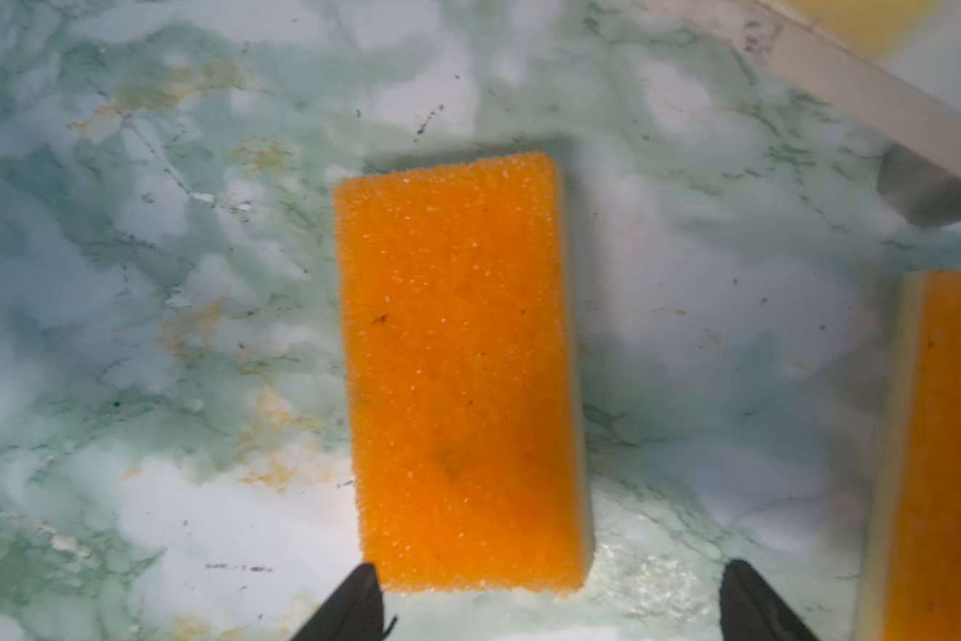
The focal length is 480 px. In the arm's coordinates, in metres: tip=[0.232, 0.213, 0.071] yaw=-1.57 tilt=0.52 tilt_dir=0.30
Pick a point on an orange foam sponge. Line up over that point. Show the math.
Orange foam sponge: pixel (450, 237)
Going straight down, the gripper lands at: (568, 506)
Offset right in the picture ≈ -0.034 m
Offset up in the picture ≈ 0.071 m
Picture right, in the arm's axes = (cos(yaw), sin(yaw)) = (cos(-1.57), sin(-1.57)) = (0.001, -1.000)
Picture up, in the arm's axes = (-sin(yaw), cos(yaw)) = (1.000, 0.001)
Move = offset right × picture right + offset up × picture up = -0.034 × (0.001, -1.000) + 0.071 × (1.000, 0.001) = (0.071, 0.034) m
Goal = tip + move = (0.232, 0.213) + (0.071, 0.034) = (0.303, 0.247) m
Distance to move = √(0.071² + 0.034²) = 0.079 m
Lined up to begin with (within 0.02 m)? 0.079 ≥ 0.02, so no
